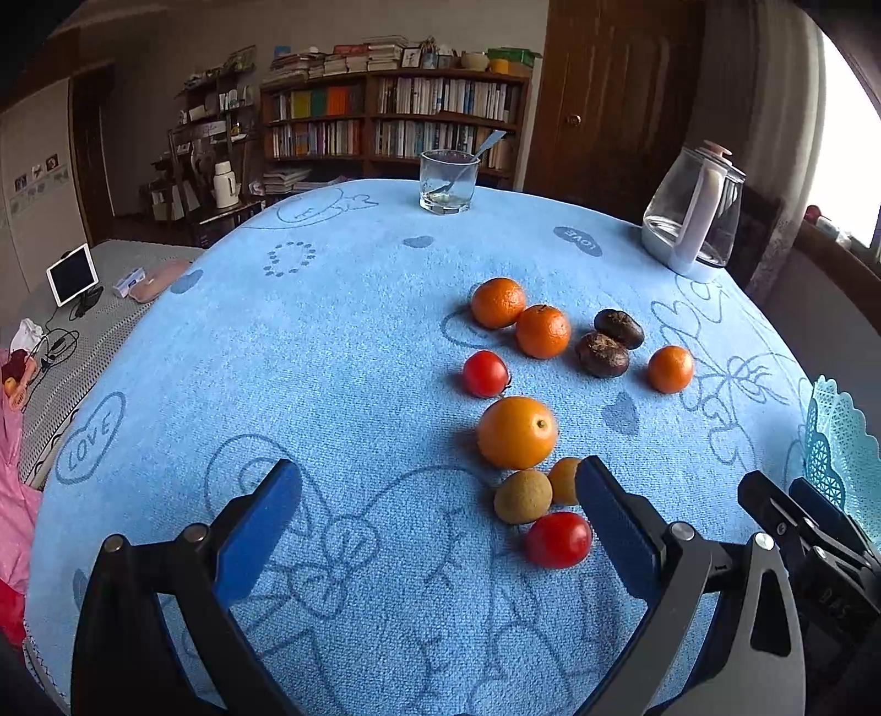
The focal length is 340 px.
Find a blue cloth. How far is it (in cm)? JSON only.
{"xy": [319, 339], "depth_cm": 22.2}
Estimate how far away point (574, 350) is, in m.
0.242
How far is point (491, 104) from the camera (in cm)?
128.9
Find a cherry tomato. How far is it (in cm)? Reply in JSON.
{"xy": [558, 540], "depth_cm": 12.3}
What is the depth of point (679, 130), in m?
1.091
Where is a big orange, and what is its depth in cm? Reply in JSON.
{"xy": [518, 431], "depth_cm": 14.7}
